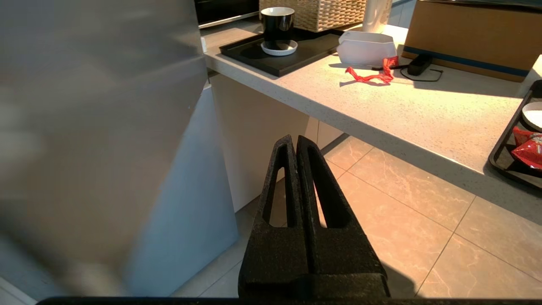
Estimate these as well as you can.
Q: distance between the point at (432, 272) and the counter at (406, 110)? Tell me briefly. Around 89.4 centimeters.
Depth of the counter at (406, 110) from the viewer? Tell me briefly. Somewhere near 53.5 centimeters.
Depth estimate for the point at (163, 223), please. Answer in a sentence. That's 85.5 centimeters.
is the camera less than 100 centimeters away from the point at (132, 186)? yes
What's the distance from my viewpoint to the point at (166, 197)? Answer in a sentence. That's 81.7 centimeters.
